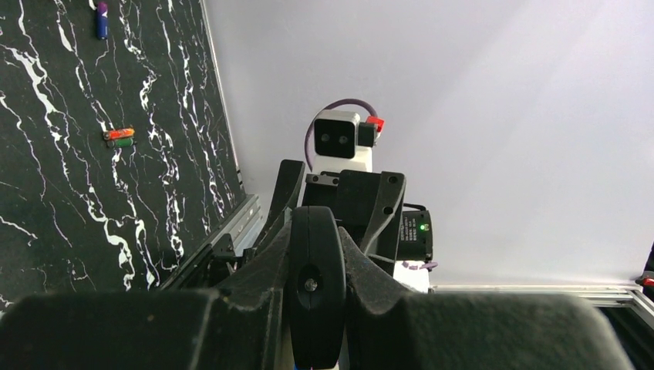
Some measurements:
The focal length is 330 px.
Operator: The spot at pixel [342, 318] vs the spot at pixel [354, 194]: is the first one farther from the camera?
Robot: no
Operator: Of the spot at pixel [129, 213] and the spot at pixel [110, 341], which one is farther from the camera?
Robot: Comparing the spot at pixel [129, 213] and the spot at pixel [110, 341], the more distant object is the spot at pixel [129, 213].
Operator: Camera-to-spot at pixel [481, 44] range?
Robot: The distance between the camera and the spot at pixel [481, 44] comes out to 65.6 centimetres.
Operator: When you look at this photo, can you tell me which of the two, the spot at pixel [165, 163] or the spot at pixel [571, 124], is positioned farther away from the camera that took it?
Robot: Between the spot at pixel [571, 124] and the spot at pixel [165, 163], the one that lies farther from the camera is the spot at pixel [571, 124].
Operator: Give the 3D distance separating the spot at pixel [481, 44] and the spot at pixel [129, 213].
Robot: The spot at pixel [481, 44] and the spot at pixel [129, 213] sit about 69.2 centimetres from each other.
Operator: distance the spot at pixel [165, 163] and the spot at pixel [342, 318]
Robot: The vector from the spot at pixel [165, 163] to the spot at pixel [342, 318] has a length of 51.1 centimetres.
